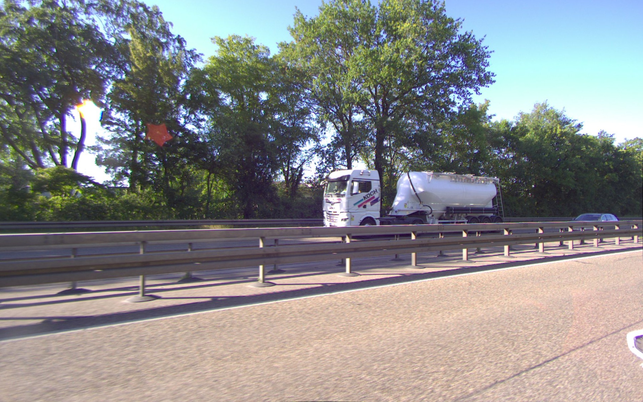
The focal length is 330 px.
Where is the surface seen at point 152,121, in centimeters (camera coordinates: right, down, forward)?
(-1077, -494, 2071)

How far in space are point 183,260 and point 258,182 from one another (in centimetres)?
1829

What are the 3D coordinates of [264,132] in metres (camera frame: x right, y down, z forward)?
(-4.21, -4.80, 23.12)

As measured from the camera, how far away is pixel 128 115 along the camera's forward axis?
811 inches

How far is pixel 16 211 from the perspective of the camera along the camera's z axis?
54.8 ft

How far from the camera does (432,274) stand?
6.94 meters

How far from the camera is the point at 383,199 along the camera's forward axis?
705 inches

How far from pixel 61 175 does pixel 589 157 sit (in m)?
56.0

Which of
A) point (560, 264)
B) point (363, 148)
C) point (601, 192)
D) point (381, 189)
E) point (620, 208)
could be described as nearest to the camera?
point (560, 264)

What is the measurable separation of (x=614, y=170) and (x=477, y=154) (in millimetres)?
30078

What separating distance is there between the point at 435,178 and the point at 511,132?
2718 centimetres

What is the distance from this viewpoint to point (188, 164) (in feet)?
75.1

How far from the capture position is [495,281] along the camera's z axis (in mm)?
6426

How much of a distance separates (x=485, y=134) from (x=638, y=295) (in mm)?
36033

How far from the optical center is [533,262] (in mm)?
8371

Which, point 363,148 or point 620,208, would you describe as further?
point 620,208

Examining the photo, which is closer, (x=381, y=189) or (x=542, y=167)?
(x=381, y=189)

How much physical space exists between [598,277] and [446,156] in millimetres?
30395

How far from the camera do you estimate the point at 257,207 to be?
2374cm

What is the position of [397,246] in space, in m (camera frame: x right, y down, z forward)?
(1.69, 0.94, 7.61)

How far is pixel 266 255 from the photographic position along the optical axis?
5992 mm

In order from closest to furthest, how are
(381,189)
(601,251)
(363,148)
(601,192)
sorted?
(601,251) → (381,189) → (363,148) → (601,192)

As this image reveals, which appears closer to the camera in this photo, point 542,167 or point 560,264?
point 560,264
